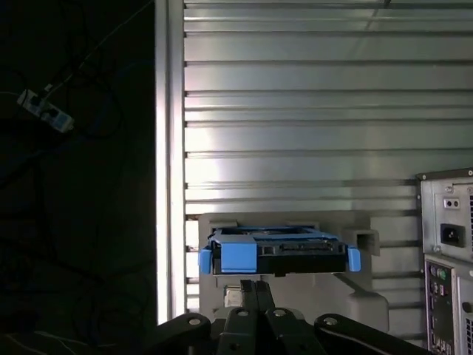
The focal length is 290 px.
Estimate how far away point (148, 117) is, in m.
1.206
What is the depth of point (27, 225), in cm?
115.7
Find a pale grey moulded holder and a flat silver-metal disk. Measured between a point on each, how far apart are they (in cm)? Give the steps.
Pale grey moulded holder: at (369, 303), depth: about 22.7 cm
Flat silver-metal disk: at (277, 255), depth: about 21.8 cm
Difference in the image plane: about 8.4 cm
Depth difference = 22.7 - 21.8 = 0.9 cm
Straight-line distance = sqrt(difference in the image plane^2 + depth difference^2) = sqrt(8.4^2 + 0.9^2) = 8.4 cm
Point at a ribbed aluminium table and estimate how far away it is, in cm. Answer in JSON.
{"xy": [318, 97], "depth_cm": 38.2}
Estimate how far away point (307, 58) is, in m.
0.384
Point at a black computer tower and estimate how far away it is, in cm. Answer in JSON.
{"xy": [447, 252], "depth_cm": 34.4}
